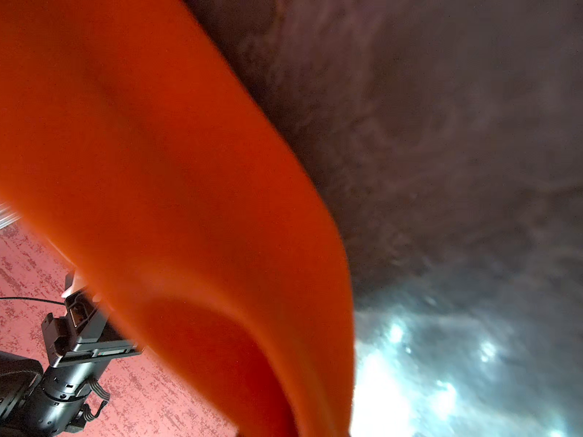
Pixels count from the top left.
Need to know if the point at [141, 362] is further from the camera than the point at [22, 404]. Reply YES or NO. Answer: YES
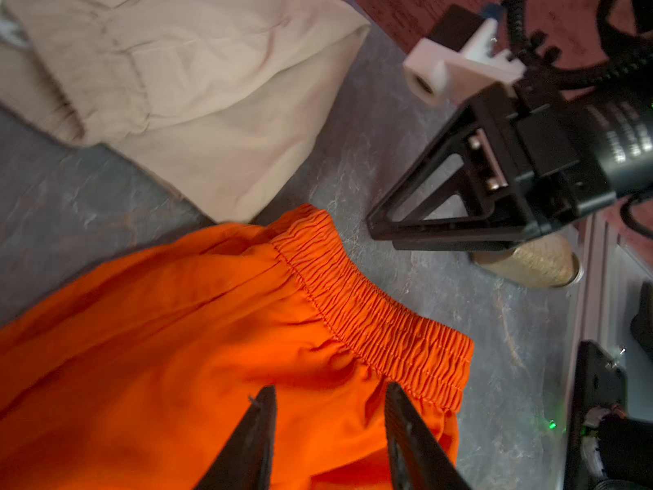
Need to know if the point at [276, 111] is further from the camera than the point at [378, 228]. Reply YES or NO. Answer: YES
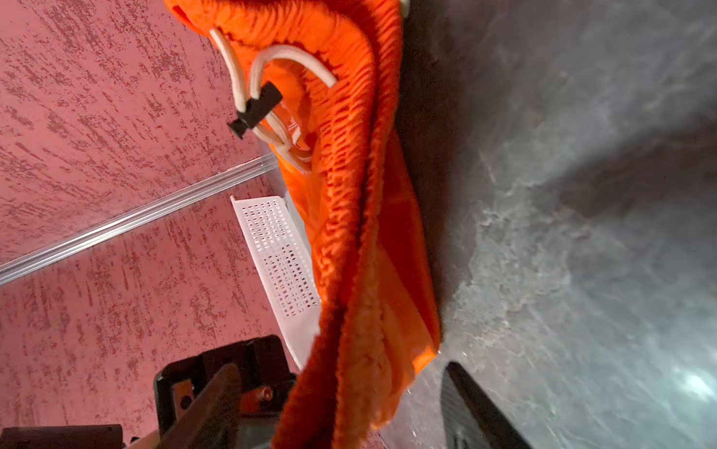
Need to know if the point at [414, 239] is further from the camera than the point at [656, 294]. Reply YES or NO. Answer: YES
